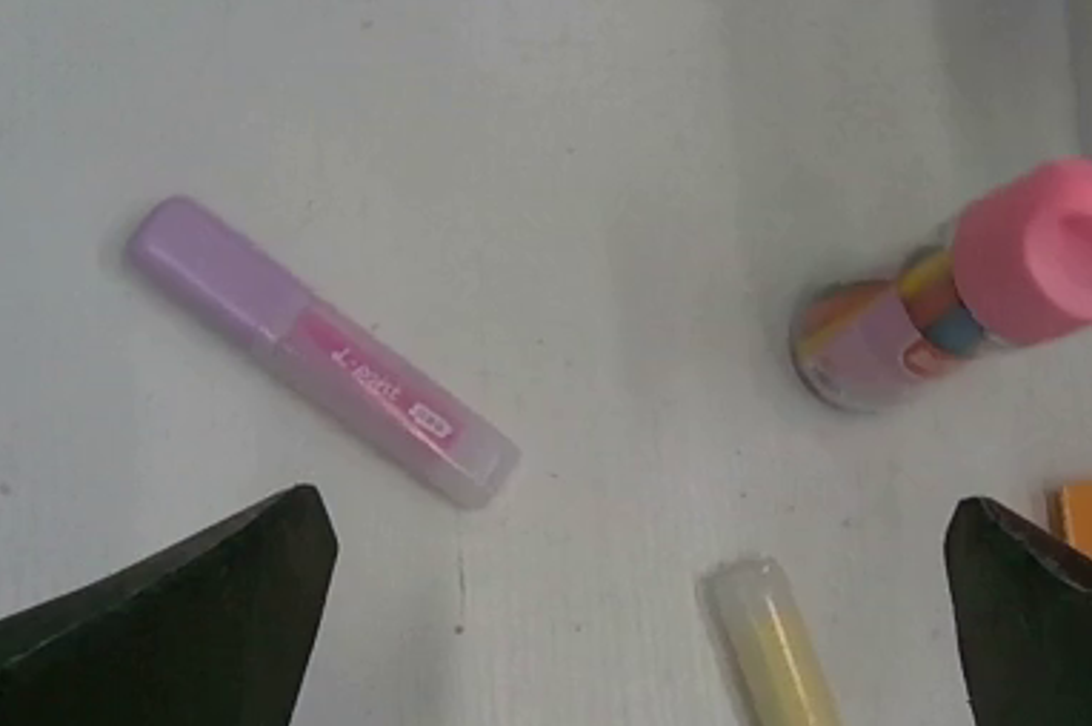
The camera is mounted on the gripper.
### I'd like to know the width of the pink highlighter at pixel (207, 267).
It measures about 0.025 metres.

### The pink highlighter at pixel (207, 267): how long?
Maybe 0.115 metres.

